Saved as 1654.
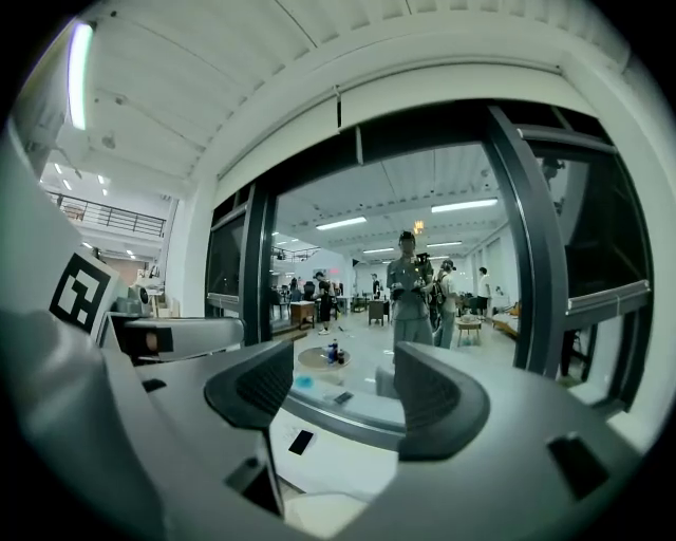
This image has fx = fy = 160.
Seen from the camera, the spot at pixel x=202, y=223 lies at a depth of 4.6 ft.
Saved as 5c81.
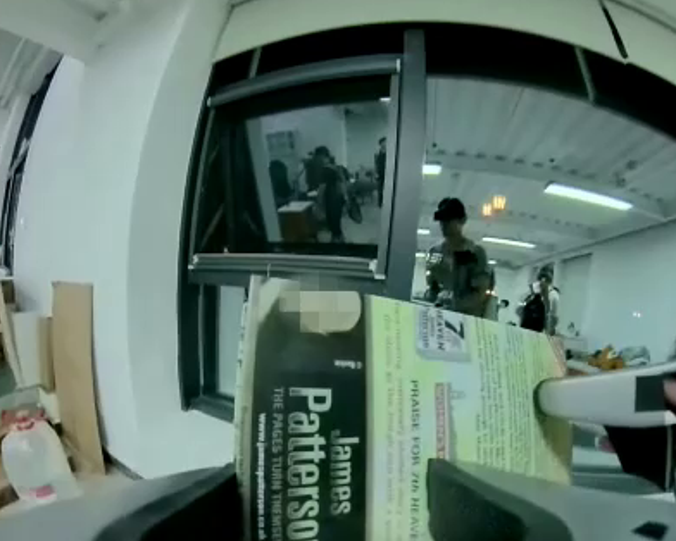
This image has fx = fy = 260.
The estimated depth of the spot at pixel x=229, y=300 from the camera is 4.2 ft.
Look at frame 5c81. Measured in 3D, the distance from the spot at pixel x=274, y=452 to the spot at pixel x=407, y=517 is 0.2 ft.
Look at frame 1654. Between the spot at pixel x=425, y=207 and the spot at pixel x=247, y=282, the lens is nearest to the spot at pixel x=247, y=282.
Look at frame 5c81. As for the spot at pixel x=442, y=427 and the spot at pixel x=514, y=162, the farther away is the spot at pixel x=514, y=162.
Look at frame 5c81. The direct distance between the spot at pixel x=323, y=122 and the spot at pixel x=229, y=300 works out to 3.0 ft.
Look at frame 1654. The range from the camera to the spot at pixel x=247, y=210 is 3.6 ft.
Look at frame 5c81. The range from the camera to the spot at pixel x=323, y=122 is 3.1 ft.
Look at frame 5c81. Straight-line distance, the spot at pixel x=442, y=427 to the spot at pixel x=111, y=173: 4.4 ft.
